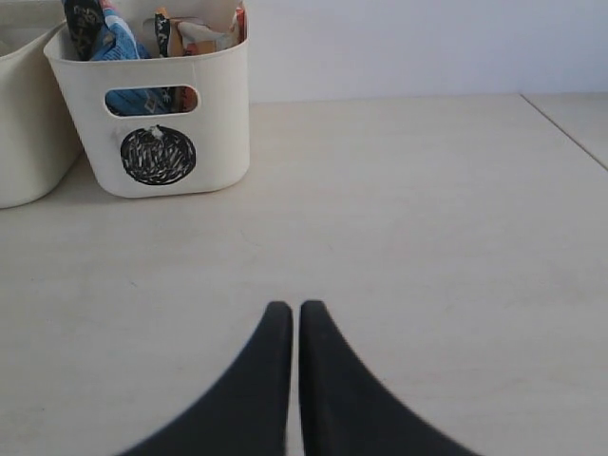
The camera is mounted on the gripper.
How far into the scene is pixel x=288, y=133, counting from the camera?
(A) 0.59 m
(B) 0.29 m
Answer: (A)
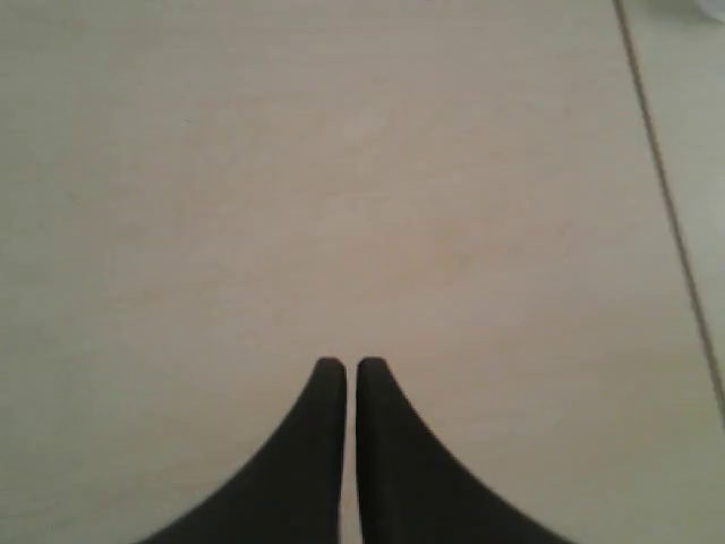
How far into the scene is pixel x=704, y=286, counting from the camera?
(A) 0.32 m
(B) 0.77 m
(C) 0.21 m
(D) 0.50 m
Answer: (A)
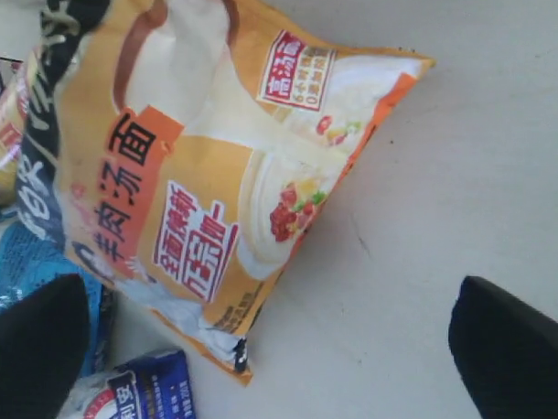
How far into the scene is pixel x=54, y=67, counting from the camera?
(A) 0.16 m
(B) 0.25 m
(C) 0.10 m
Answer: (A)
